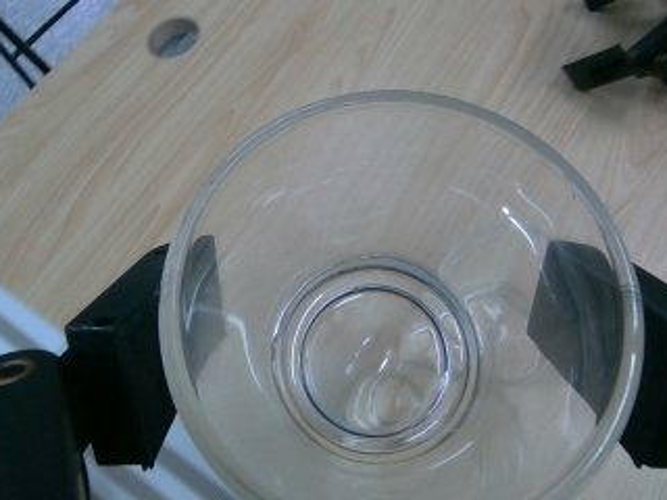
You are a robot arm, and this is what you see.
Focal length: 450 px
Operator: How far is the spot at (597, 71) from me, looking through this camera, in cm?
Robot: Around 30.6 cm
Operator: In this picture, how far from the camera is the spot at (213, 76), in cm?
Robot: Around 38.7 cm
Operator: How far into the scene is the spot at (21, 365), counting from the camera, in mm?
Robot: Around 65 mm
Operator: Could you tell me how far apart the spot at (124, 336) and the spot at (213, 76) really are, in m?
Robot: Around 0.365 m
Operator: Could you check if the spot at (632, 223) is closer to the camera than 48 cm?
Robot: Yes
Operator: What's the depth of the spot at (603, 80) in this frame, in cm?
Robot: Around 31.1 cm
